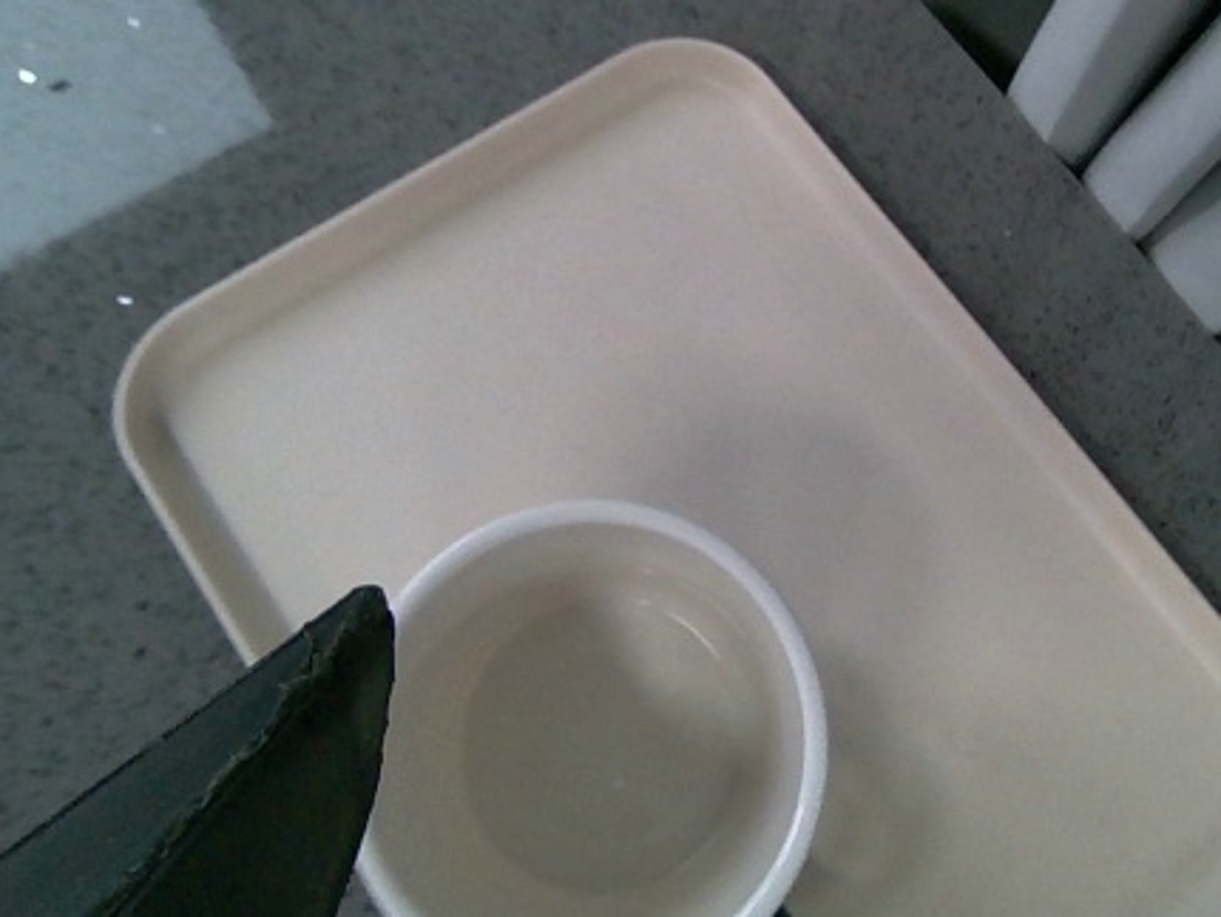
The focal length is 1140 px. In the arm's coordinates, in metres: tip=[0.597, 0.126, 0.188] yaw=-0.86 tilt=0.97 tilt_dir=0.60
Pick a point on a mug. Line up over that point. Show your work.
Mug: pixel (603, 784)
Going straight down, the gripper lands at: (654, 804)
Offset right in the image: about -0.013 m
Offset up in the image: about 0.005 m
Image right, in the arm's axes = (cos(yaw), sin(yaw)) = (cos(-0.86), sin(-0.86)) = (0.652, -0.758)
Image up, in the arm's axes = (-sin(yaw), cos(yaw)) = (0.758, 0.652)
Move = offset right * image right + offset up * image up = -0.013 * (0.652, -0.758) + 0.005 * (0.758, 0.652) = (-0.005, 0.013) m
Target = tip + move = (0.597, 0.126) + (-0.005, 0.013) = (0.592, 0.139) m
Length of the move = sqrt((-0.005)^2 + 0.013^2) = 0.014 m
Lined up before the move (within 0.02 m)? 0.014 < 0.02, so yes
